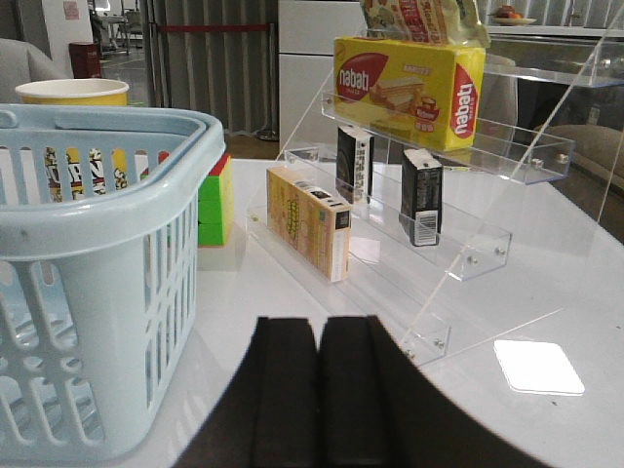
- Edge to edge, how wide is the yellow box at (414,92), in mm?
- 92 mm
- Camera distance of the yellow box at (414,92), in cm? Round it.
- 47 cm
